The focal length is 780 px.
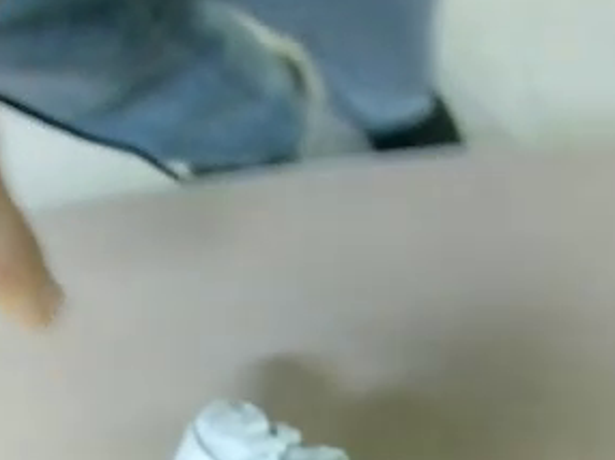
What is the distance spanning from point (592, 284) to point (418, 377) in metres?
0.053

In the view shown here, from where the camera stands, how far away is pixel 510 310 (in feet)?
0.669

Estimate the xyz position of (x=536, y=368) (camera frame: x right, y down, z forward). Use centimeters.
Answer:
(6.1, 3.5, 20.2)

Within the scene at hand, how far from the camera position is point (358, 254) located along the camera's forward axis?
0.690ft

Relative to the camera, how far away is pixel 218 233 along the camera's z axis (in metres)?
0.216

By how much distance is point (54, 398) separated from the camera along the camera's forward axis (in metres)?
0.223

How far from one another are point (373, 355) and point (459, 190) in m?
0.050

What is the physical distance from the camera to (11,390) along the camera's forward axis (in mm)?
225

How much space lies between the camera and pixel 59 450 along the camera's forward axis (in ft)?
0.729

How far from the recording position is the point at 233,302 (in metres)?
0.215

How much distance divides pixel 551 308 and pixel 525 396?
2.4 cm

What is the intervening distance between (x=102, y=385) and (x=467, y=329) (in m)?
0.105

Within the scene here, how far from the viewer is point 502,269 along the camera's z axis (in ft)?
0.671

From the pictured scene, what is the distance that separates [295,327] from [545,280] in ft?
0.224

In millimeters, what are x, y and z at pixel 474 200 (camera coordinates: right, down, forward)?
(44, -8, 206)

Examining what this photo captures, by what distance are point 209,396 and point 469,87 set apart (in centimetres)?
96.5

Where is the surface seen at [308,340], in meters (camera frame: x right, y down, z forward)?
(0.000, 0.030, 0.212)

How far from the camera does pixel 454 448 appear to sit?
0.205 meters
